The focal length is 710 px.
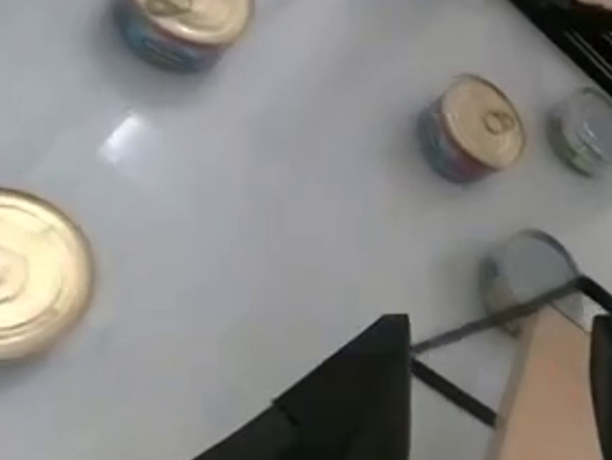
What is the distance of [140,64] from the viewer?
0.493 meters

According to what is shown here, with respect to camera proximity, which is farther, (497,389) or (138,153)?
(497,389)

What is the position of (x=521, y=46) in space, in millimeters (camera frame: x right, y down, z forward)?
(225, -191, 711)

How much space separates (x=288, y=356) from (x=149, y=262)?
10.4 centimetres

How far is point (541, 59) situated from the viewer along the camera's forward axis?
0.718 m

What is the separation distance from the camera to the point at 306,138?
0.535 m

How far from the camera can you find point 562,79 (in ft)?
2.379

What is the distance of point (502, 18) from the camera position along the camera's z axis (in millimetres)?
711

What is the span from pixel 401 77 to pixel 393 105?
0.034 m

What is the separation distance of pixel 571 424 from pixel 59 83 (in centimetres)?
36.0

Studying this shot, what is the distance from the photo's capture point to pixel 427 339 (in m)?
0.518

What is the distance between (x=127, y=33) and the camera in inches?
18.98

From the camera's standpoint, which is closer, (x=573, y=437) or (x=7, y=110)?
(x=573, y=437)

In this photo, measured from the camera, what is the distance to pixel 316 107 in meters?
0.550

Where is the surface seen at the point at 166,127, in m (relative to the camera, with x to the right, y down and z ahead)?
(-0.088, -0.067, 0.484)

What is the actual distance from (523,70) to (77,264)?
49.4 cm

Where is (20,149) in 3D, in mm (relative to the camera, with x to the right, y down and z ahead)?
(-159, -46, 436)

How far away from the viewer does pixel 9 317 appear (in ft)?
1.173

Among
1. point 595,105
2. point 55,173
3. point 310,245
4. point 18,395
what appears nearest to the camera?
point 18,395

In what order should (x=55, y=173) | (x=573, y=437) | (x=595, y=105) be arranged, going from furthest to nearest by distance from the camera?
(x=595, y=105)
(x=55, y=173)
(x=573, y=437)

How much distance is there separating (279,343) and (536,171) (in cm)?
32.4
